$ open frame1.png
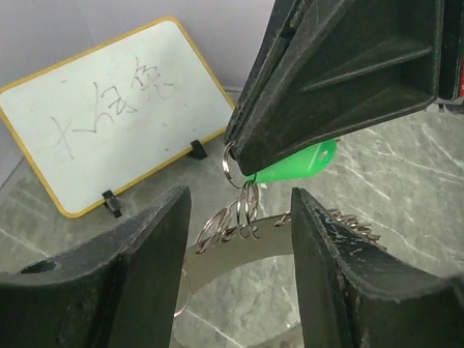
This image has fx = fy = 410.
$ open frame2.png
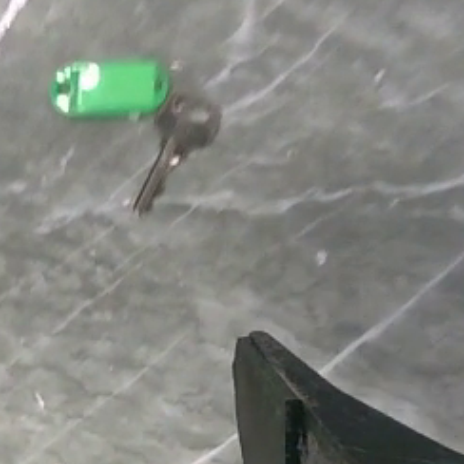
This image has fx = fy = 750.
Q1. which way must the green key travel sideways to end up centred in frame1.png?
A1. Left.

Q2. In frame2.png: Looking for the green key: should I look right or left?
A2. Left.

